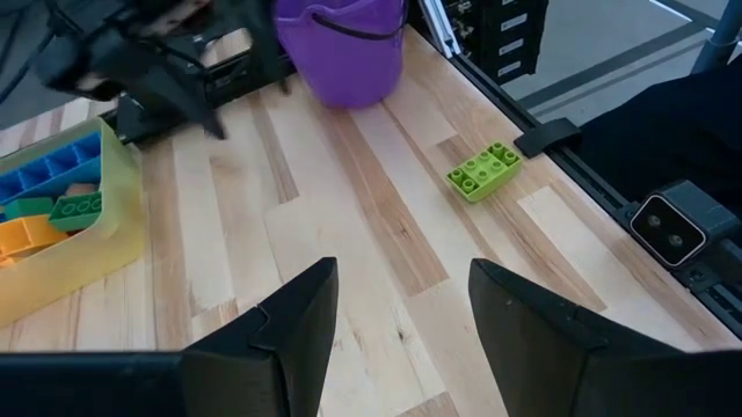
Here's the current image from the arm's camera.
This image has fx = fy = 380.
How far is the smaller square green brick at (482, 174) displaced sideways from the gripper fingers in centimetres? Answer in JSON. Count right as positive.
=> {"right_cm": 8.7}
What's the camera's distance to the smaller square green brick at (482, 174) in centimetres? Answer in JSON.
=> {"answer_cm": 33.6}
